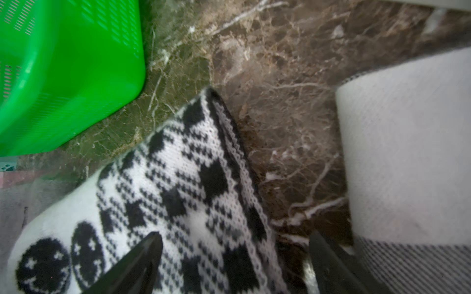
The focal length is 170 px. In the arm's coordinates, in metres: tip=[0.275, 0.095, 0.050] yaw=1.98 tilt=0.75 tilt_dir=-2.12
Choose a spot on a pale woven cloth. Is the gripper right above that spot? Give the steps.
Pale woven cloth: at (408, 152)
Going straight down, the gripper lands at: (258, 222)
Error right in the image ≈ 0.082 m
Error up in the image ≈ 0.046 m
Image right, in the arm's axes = (cos(yaw), sin(yaw)) = (cos(1.98), sin(1.98)) = (-0.398, 0.917)
Image up, in the arm's axes = (-sin(yaw), cos(yaw)) = (-0.917, -0.398)
Move = error right · image right + error up · image up = 0.082 · (-0.398, 0.917) + 0.046 · (-0.917, -0.398) = (-0.075, 0.057) m
New position = tip + move = (0.275, 0.095) + (-0.075, 0.057) = (0.200, 0.152) m
Distance to move = √((-0.075)² + 0.057²) = 0.094 m
Lined up (within 0.02 m)? 0.094 ≥ 0.02, so no
